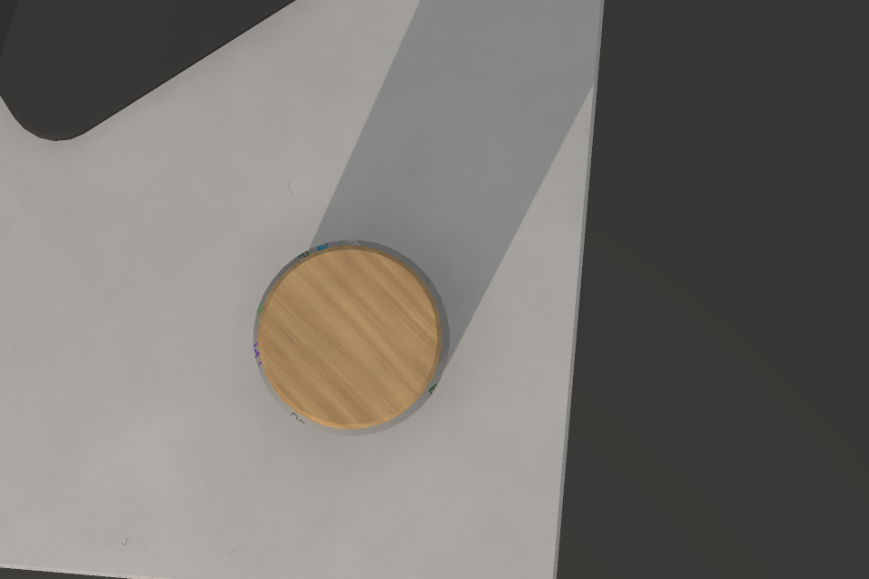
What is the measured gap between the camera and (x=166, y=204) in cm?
112.5

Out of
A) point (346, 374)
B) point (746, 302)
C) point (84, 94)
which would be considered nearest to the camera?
point (346, 374)

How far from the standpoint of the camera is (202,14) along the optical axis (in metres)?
1.12

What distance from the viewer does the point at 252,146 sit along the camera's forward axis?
1126 millimetres

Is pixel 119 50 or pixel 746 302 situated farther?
pixel 746 302

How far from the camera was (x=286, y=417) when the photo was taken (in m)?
1.12

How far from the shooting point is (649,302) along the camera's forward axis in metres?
1.82

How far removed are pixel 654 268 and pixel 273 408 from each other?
0.76 metres

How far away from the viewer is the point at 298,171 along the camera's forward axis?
1.12m

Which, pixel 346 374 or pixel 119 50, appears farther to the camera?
pixel 119 50

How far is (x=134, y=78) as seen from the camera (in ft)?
3.67

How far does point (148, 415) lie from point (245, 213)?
0.375 ft

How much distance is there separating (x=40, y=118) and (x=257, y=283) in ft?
0.46

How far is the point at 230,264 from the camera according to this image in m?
1.12

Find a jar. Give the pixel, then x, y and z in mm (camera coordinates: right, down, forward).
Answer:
(351,337), at (-37, 21, 969)

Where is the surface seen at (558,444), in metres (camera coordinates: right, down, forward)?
(0.063, 0.079, 1.119)

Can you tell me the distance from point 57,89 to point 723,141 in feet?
2.74

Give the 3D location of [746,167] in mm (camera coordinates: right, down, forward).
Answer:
(260, -101, 1829)
